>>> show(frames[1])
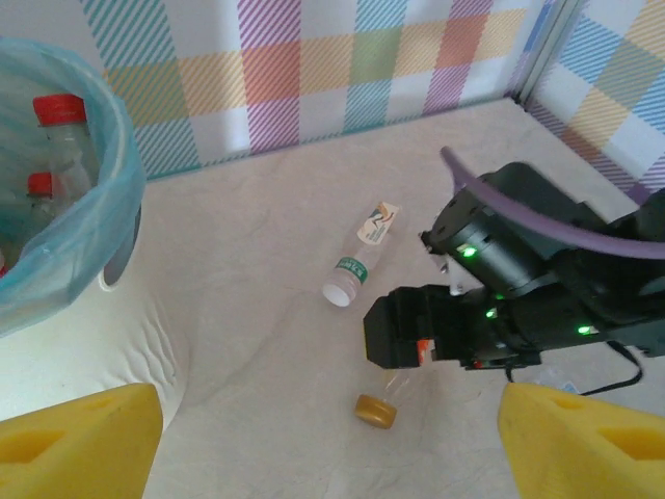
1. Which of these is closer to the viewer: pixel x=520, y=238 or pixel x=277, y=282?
pixel x=520, y=238
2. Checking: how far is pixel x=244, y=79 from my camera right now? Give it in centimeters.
around 59 cm
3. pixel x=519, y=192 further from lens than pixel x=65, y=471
yep
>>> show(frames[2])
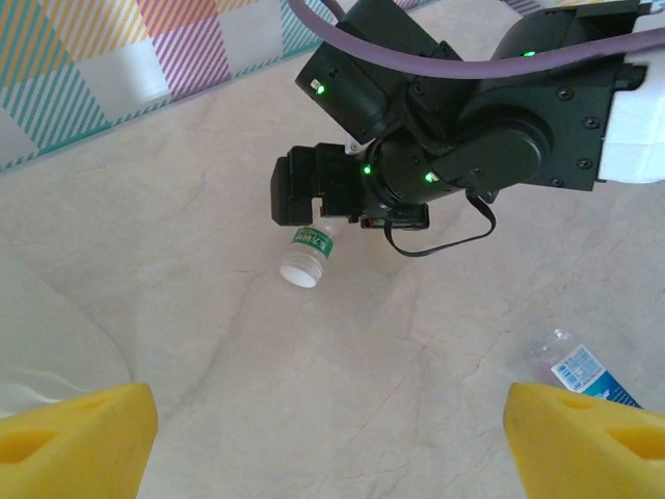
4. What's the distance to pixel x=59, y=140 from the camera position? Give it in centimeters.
around 51 cm
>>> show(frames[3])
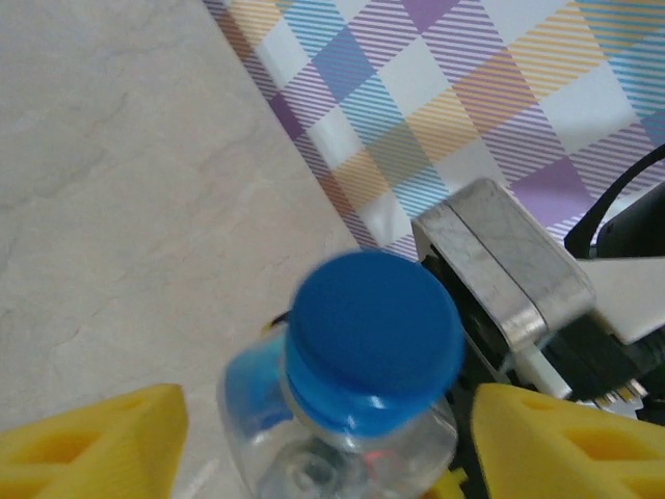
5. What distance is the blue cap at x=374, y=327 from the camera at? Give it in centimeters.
around 7 cm
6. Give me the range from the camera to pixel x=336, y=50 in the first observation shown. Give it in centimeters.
around 62 cm
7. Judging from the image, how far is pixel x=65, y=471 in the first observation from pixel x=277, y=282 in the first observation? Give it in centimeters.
around 47 cm
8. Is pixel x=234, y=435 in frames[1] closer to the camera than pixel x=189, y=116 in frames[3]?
yep
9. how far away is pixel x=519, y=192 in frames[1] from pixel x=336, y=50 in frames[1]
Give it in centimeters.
around 50 cm
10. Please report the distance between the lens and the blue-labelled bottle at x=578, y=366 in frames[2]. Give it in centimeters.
around 35 cm
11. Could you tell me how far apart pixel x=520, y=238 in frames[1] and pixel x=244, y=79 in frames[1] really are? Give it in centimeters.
around 49 cm
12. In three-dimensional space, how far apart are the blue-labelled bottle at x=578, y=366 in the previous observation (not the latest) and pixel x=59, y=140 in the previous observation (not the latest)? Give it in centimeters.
around 62 cm
